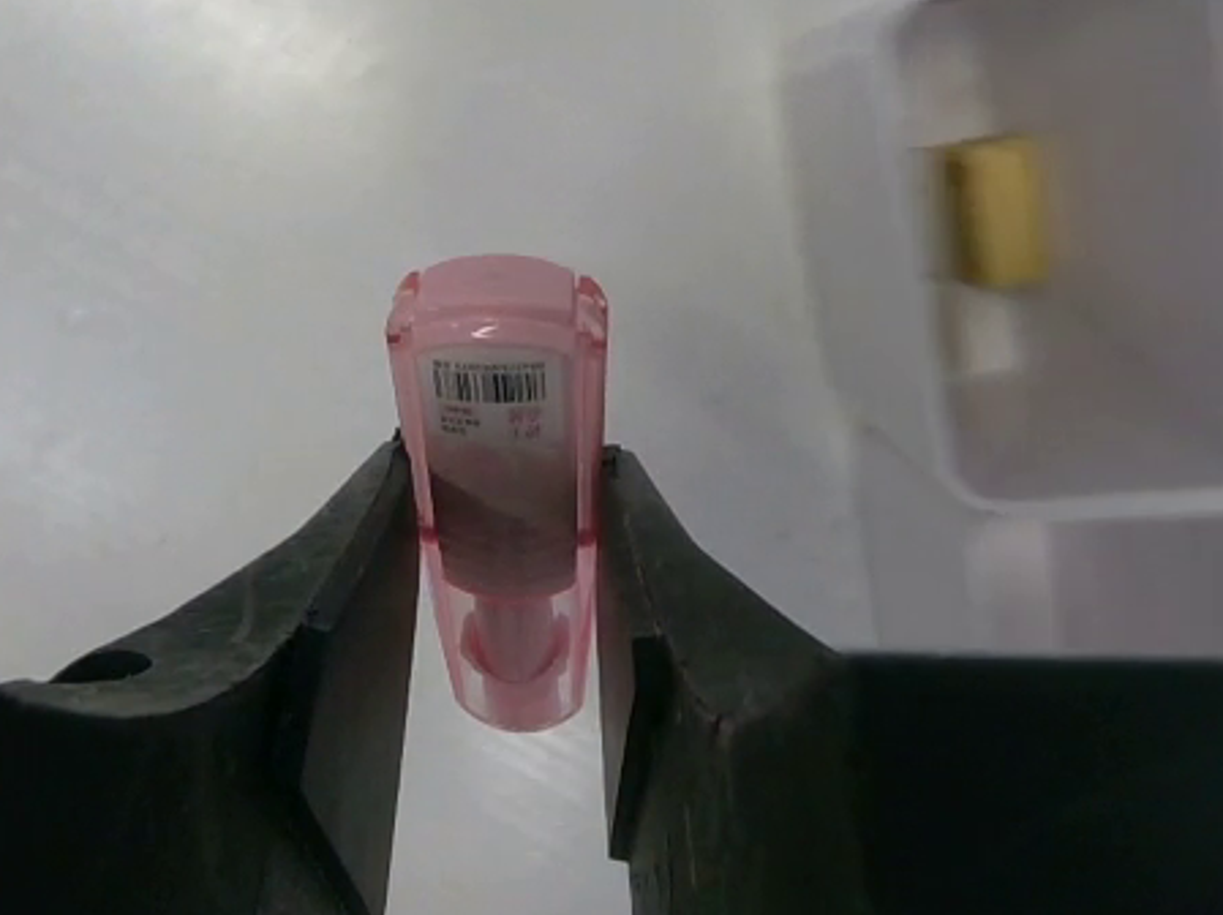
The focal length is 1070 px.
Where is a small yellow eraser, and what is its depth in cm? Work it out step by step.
Location: (995, 208)
Edges: (989, 140), (1003, 289)
Apparent size = √((1003 - 989)² + (289 - 140)²) = 150 px
True size ≈ 3.3 cm
Distance = focal length · true size / apparent size = 1070 · 3.3 / 150 = 23.5 cm
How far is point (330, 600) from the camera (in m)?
0.090
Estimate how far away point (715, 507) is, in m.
0.269
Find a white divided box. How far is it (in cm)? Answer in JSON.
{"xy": [1180, 126], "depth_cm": 17.6}
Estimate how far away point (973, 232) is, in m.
0.236
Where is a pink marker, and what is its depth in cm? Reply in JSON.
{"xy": [505, 420], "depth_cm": 13.3}
